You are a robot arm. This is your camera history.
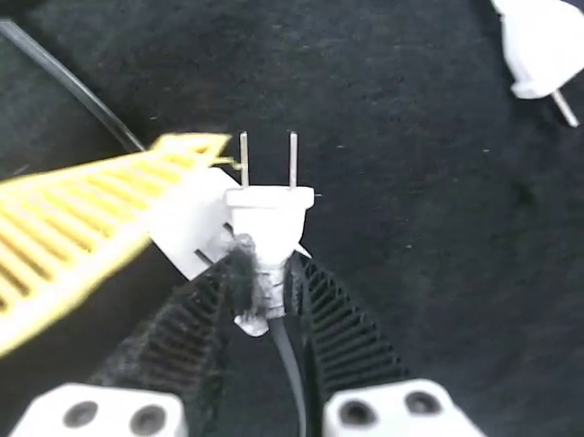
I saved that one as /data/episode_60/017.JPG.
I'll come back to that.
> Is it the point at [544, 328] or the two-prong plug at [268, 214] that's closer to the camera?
the two-prong plug at [268, 214]
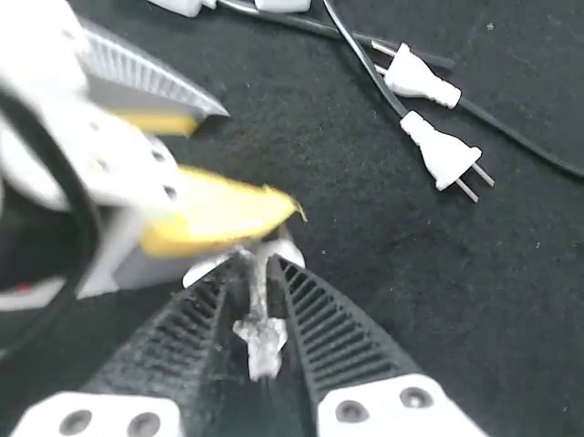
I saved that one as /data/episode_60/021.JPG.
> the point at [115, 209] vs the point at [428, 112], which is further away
the point at [428, 112]
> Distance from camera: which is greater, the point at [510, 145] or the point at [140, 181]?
the point at [510, 145]
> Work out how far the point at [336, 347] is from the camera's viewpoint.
88 mm
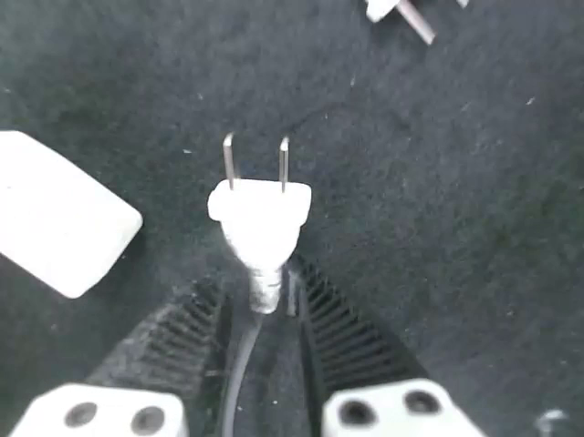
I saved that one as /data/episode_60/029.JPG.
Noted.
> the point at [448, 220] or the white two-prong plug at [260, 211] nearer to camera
the white two-prong plug at [260, 211]
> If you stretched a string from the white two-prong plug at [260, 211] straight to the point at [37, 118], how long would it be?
79 mm
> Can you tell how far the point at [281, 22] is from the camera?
118 mm
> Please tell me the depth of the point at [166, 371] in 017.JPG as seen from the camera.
81 mm
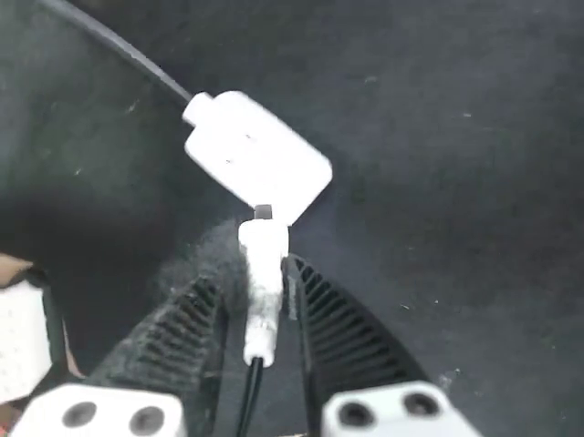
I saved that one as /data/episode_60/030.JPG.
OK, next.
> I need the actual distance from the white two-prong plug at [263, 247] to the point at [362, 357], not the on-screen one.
48 mm
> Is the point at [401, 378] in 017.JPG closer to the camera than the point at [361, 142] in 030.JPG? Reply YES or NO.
YES
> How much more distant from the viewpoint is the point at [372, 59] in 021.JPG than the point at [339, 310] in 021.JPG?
120 mm
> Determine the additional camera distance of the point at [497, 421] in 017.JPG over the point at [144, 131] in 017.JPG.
31 mm
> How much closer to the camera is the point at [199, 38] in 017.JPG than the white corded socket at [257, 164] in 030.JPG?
35 mm
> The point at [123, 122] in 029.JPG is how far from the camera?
126 mm
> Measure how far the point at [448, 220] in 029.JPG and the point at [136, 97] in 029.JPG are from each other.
106 mm
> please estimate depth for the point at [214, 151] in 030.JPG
149 mm
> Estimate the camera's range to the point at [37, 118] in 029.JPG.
125 mm
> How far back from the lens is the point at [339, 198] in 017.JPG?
128 mm
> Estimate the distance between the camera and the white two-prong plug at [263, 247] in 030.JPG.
123 mm
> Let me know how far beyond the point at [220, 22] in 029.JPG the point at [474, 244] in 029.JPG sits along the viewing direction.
22 mm
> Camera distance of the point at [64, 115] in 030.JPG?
163 mm
